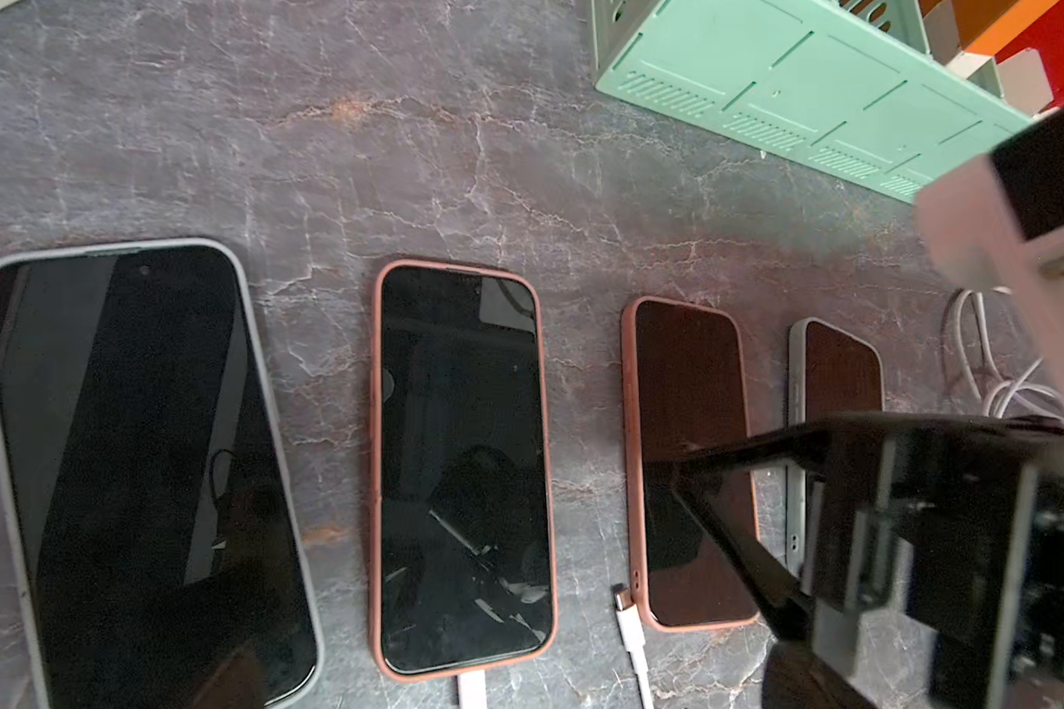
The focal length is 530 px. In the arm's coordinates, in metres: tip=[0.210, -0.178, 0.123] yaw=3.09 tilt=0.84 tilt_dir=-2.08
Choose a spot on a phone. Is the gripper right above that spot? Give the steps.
Phone: at (124, 375)
Going straight down, the gripper lands at: (381, 597)
Error right in the picture ≈ -0.088 m
Error up in the picture ≈ 0.068 m
Picture right, in the arm's axes = (cos(yaw), sin(yaw)) = (cos(3.09), sin(3.09)) = (-0.999, 0.052)
Picture up, in the arm's axes = (-sin(yaw), cos(yaw)) = (-0.052, -0.999)
Move = error right × picture right + error up × picture up = -0.088 × (-0.999, 0.052) + 0.068 × (-0.052, -0.999) = (0.084, -0.073) m
Target = tip + move = (0.210, -0.178) + (0.084, -0.073) = (0.294, -0.251) m
Distance to move = √(0.084² + (-0.073)²) = 0.111 m
Lined up (within 0.02 m)? 0.111 ≥ 0.02, so no
